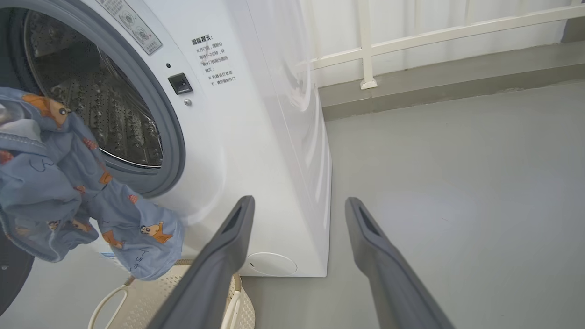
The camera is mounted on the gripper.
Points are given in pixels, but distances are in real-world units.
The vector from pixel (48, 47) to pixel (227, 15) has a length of 490 mm.
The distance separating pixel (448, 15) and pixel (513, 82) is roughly 303 mm.
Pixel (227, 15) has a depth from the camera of 188 mm.
